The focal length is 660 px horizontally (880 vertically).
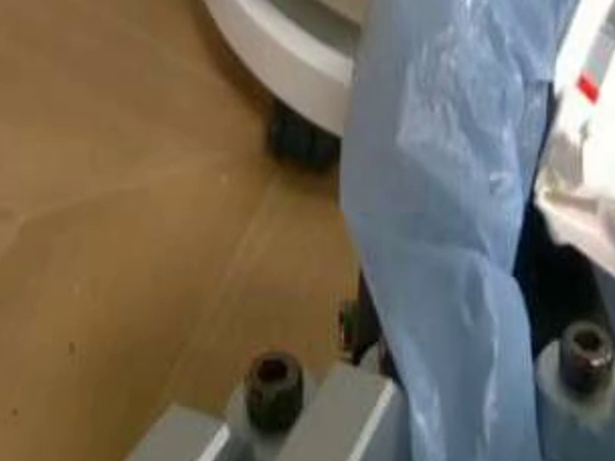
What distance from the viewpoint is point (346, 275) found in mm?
481

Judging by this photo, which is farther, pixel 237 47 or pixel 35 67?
pixel 35 67

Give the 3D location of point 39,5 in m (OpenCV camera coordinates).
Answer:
(-0.218, -0.140, 0.569)

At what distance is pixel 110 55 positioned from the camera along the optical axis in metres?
0.55

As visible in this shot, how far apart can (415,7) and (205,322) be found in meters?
0.39

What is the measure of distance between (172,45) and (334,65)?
190 mm

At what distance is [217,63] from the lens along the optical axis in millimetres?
547

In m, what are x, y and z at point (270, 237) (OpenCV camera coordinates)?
(-0.026, 0.004, 0.493)

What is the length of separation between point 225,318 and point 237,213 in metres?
0.06

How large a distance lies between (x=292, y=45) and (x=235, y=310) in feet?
0.48

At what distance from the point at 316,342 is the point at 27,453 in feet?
0.61

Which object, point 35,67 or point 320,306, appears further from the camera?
point 35,67

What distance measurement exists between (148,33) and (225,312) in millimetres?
200

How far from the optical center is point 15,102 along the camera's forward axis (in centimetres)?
53.6

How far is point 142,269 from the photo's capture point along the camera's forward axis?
485 mm

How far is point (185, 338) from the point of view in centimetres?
46.7

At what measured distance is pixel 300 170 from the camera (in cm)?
51.3

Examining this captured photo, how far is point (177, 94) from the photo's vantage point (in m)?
0.54

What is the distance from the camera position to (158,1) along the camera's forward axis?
0.57 metres

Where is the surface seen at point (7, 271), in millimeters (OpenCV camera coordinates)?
(-204, 21, 486)
